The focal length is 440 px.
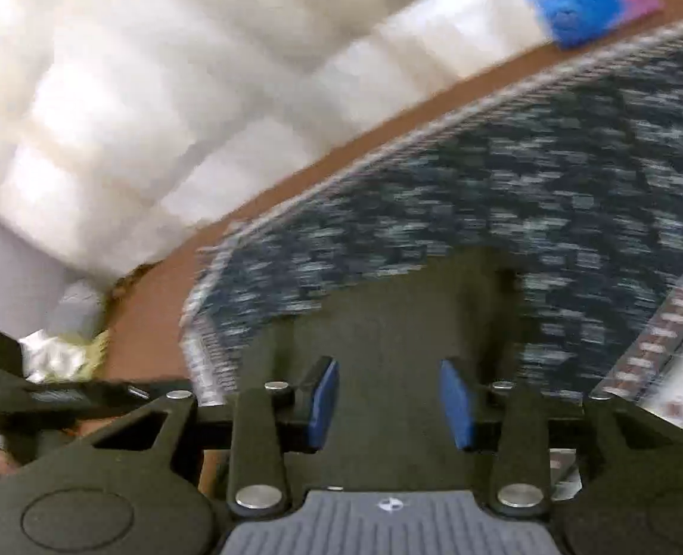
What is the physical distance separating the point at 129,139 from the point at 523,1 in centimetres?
70.6

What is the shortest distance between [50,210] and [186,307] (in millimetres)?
633

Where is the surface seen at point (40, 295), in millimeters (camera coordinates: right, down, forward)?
(-842, 50, 1047)

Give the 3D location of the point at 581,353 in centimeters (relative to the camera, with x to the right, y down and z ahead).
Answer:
(12.2, 3.9, 20.4)

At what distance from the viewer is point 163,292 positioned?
0.84 meters

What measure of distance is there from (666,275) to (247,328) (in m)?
0.41

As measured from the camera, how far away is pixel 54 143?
79.3cm

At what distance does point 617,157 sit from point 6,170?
122.5 cm

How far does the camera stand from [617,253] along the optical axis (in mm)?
217

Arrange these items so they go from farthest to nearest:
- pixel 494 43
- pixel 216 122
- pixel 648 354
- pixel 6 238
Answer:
pixel 6 238
pixel 216 122
pixel 494 43
pixel 648 354

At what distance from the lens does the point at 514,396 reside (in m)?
0.09

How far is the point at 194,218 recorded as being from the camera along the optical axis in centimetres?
92.1

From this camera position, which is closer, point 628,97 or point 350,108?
point 628,97

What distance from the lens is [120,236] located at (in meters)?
1.02

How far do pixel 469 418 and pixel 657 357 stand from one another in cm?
14.6

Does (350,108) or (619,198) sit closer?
(619,198)

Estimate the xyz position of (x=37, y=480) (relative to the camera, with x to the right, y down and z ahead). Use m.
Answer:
(-0.050, 0.032, 0.055)

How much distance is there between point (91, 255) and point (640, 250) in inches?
49.23

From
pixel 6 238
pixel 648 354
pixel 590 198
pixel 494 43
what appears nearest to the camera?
pixel 648 354

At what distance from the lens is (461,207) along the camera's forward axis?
340 millimetres

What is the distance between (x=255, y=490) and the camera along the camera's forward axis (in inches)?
2.45

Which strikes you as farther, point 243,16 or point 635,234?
point 243,16

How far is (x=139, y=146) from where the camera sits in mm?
775
